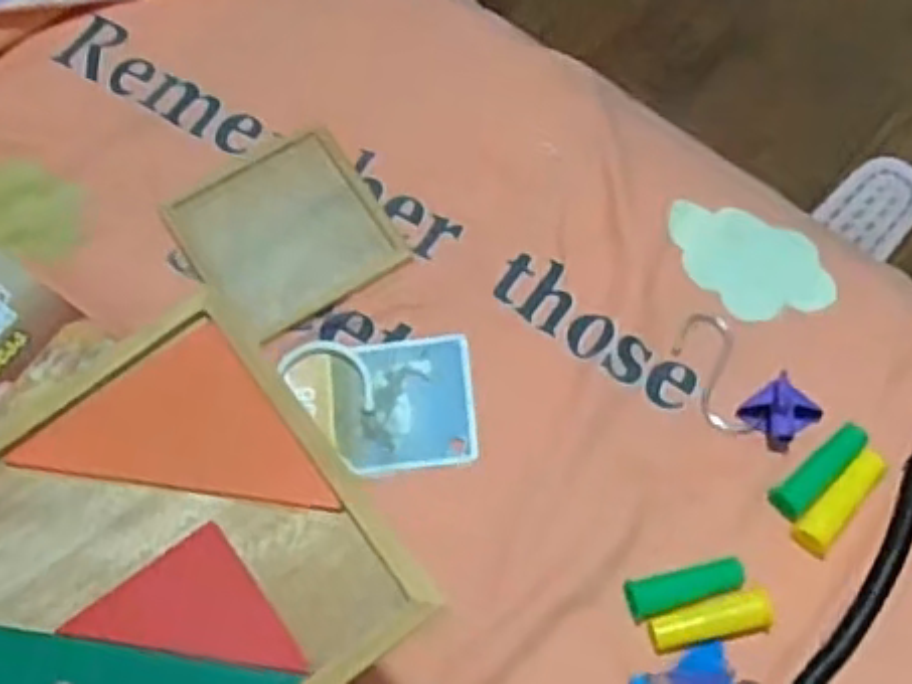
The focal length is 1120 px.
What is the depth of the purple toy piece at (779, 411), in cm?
56.6
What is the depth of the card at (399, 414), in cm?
58.9
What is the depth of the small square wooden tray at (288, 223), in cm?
62.8
